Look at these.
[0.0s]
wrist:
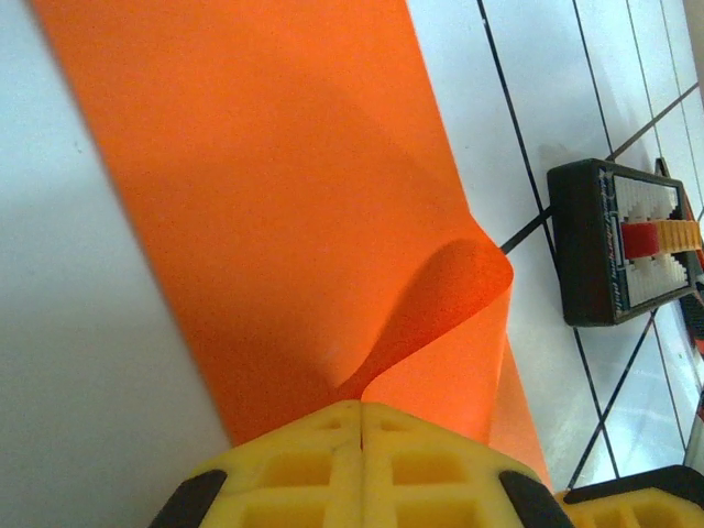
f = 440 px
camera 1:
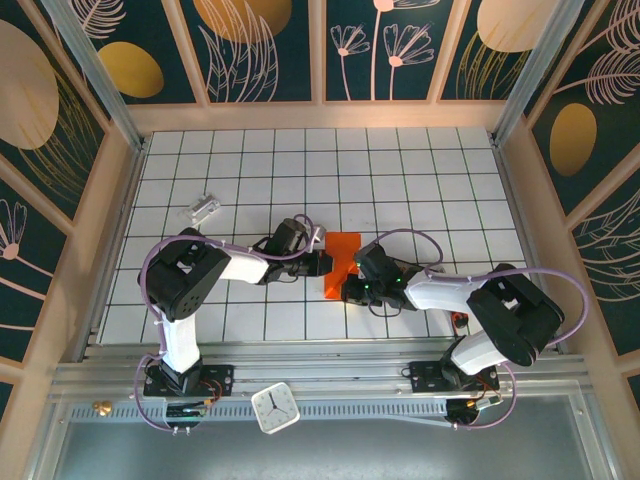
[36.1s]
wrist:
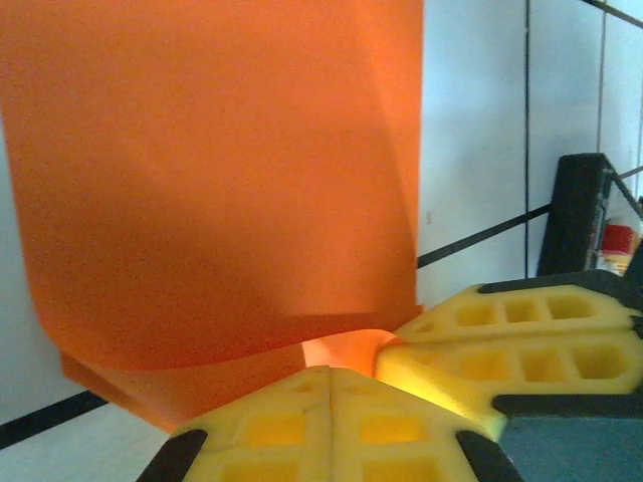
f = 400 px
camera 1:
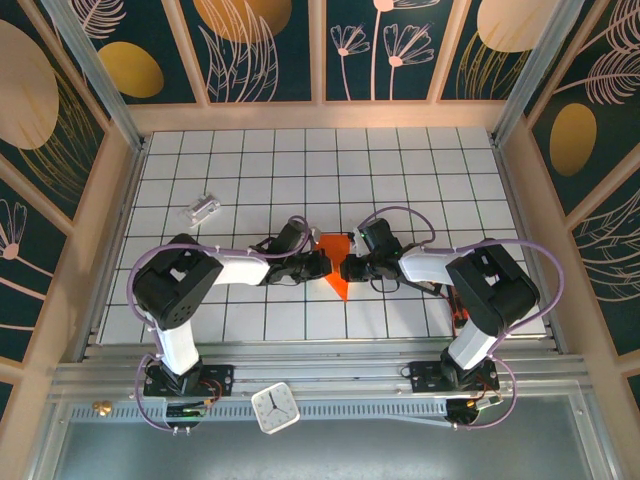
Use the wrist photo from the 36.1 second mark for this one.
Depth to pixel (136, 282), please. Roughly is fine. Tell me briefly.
Close to 72 mm.

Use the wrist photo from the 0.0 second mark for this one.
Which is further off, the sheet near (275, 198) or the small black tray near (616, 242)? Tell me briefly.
I think the small black tray.

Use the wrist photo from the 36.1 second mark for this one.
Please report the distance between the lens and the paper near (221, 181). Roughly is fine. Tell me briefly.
I'd estimate 81 mm.

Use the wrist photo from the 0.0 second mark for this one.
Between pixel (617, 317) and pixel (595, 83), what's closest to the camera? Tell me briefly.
Pixel (617, 317), it seems.

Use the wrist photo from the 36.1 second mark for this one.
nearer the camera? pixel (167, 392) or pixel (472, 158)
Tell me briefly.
Pretty sure it's pixel (167, 392).

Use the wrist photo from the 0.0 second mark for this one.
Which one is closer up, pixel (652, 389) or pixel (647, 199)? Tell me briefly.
That's pixel (647, 199).

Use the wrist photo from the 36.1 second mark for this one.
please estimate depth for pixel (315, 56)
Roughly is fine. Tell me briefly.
I'd estimate 93 mm.

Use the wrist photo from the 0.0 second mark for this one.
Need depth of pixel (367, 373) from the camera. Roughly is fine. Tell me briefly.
Somewhere near 105 mm.

